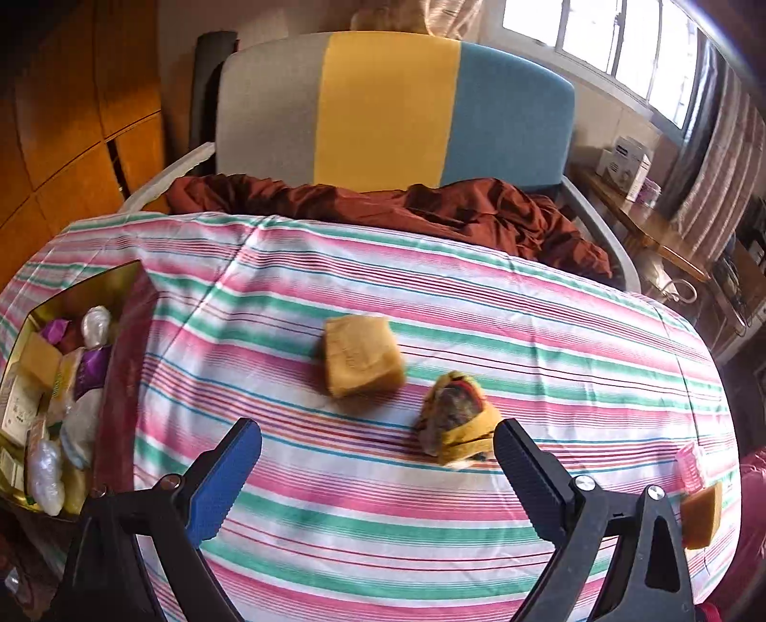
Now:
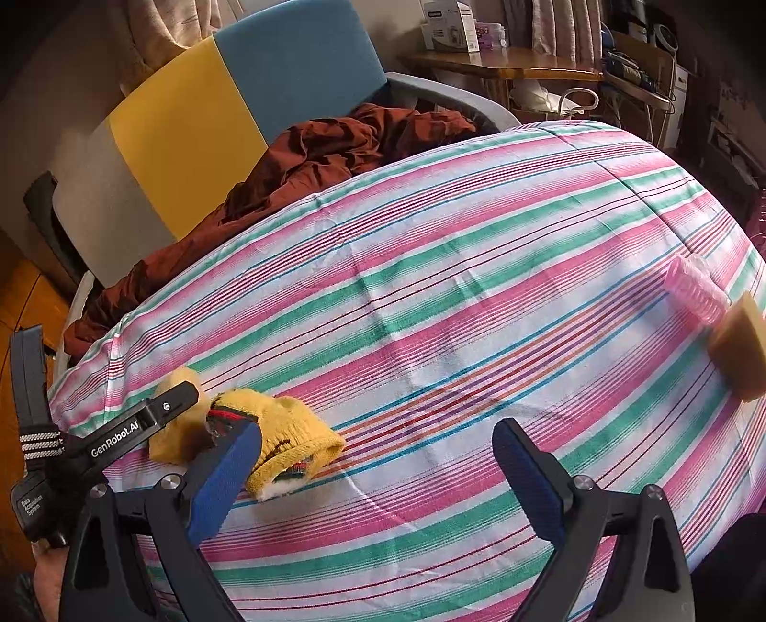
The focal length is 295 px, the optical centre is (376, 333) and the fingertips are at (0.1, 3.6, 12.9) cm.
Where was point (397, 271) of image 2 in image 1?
[556, 357]
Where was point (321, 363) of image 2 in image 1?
[497, 388]
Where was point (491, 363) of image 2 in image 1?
[587, 445]
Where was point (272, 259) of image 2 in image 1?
[472, 284]
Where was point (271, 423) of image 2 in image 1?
[491, 415]
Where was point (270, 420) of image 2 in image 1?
[490, 413]
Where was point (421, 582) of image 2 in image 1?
[508, 565]
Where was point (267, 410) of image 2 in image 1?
[488, 405]
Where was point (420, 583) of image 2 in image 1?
[507, 566]
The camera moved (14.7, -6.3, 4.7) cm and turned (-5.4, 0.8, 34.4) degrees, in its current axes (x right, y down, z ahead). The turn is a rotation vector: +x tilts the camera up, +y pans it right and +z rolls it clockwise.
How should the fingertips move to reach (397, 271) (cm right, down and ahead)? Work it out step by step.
Same point in image 1: (556, 357)
Lens distortion: too large to triangulate
Depth ~ 22.3 cm
Right of the camera = (x - centre x) * depth / focal length = (397 - 376) * 22.3 / 295 = 1.6 cm
Down from the camera = (y - centre y) * depth / focal length = (271 - 333) * 22.3 / 295 = -4.7 cm
From the fingertips = (right, down, depth) - fingertips = (1.6, -4.7, 22.3) - (0.1, 3.6, 12.9) = (1.5, -8.3, 9.4) cm
If I closed now, would that point be between the fingertips? no
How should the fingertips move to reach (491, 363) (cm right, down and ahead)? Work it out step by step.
Same point in image 1: (587, 445)
Lens distortion: too large to triangulate
Depth ~ 17.2 cm
Right of the camera ~ 7.1 cm
Down from the camera ~ 1.9 cm
From the fingertips = (right, down, depth) - fingertips = (7.1, 1.9, 17.2) - (0.1, 3.6, 12.9) = (7.0, -1.7, 4.3) cm
If I closed now, would that point be between the fingertips? no
